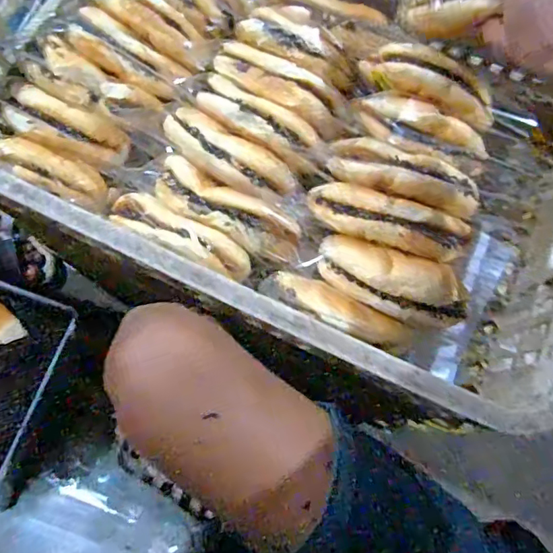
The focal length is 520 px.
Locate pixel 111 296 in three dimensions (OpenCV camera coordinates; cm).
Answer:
(-25.3, 2.7, 79.7)

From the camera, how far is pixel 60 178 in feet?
1.531

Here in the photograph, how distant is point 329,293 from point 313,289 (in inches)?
0.55

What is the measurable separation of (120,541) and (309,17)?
0.530 m

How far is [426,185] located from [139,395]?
0.297m

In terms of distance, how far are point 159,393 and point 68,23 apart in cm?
39.9

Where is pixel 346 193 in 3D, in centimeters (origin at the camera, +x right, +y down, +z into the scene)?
(6.6, -8.0, 48.3)

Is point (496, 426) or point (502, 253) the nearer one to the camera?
point (496, 426)

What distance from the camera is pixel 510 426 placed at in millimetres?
355

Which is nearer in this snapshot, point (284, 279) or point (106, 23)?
point (284, 279)

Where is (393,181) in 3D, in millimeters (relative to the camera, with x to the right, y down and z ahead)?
(106, -88, 465)

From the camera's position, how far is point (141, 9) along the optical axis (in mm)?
512

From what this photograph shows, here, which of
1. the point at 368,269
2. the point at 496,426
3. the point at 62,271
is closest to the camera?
the point at 496,426

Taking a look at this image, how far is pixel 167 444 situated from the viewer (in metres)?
0.356

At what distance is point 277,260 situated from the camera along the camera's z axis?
18.88 inches

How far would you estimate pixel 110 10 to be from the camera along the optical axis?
519 mm

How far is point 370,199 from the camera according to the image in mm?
467

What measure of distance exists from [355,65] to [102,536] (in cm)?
51.7

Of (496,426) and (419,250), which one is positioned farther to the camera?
(419,250)

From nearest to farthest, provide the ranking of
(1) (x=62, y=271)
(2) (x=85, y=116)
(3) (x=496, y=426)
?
(3) (x=496, y=426) < (2) (x=85, y=116) < (1) (x=62, y=271)

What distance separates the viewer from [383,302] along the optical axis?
447mm

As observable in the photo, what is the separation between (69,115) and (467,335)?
1.447 feet

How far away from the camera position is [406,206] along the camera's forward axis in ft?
1.510
